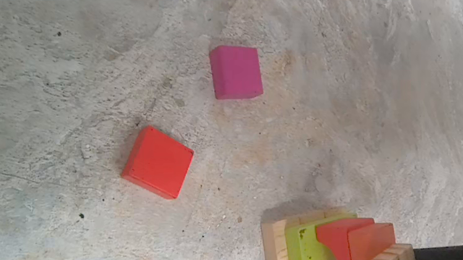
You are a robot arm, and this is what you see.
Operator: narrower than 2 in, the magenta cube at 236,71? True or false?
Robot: true
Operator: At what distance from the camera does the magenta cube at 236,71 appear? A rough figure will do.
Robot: 27 cm.
